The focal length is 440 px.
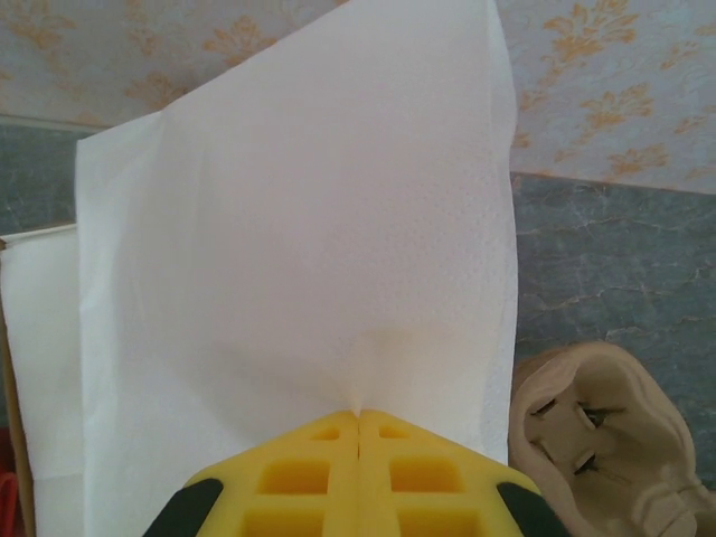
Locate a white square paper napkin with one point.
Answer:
[292, 224]

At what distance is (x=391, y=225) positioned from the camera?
125 millimetres

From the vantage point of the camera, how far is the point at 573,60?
0.300m

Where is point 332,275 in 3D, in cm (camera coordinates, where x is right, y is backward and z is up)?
(-0.6, -12.6, -0.2)

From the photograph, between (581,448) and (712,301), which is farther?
(712,301)

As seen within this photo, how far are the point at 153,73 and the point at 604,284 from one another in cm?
42.5

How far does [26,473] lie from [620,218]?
0.512 meters

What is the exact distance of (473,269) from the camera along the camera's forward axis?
0.120 meters

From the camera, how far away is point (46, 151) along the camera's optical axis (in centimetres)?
36.3

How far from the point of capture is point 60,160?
362 mm

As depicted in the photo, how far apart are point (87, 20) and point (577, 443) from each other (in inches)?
16.82

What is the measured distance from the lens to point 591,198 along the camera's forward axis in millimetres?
435

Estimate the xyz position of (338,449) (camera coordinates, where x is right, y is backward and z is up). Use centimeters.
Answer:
(-0.2, -7.3, -3.0)

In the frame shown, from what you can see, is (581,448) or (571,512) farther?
(581,448)

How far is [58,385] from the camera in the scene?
258 mm

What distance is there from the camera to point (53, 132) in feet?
1.218

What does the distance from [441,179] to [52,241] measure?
0.269 m

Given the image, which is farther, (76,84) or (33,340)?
(76,84)
